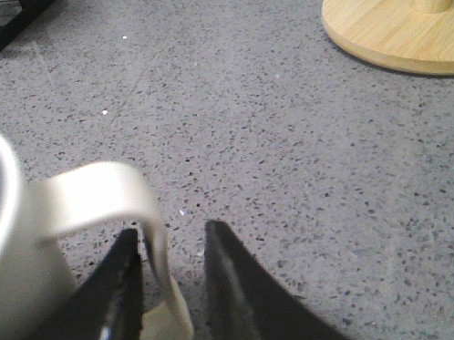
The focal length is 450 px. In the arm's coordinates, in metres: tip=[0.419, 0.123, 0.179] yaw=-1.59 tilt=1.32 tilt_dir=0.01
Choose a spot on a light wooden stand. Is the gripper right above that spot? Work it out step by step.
Light wooden stand: pixel (399, 14)
Where the gripper would land: (184, 291)
Offset right in the picture ~ 0.139 m
Offset up in the picture ~ 0.194 m
Picture right, in the arm's axes = (cos(yaw), sin(yaw)) = (cos(-1.59), sin(-1.59)) = (-0.019, -1.000)
Picture up, in the arm's axes = (-sin(yaw), cos(yaw)) = (1.000, -0.019)
Move = offset right * picture right + offset up * picture up = 0.139 * (-0.019, -1.000) + 0.194 * (1.000, -0.019) = (0.191, -0.143) m
Goal = tip + move = (0.419, 0.123) + (0.191, -0.143) = (0.610, -0.020) m
Distance to move = sqrt(0.191**2 + (-0.143)**2) = 0.239 m
Lined up (within 0.02 m)? 0.239 >= 0.02, so no
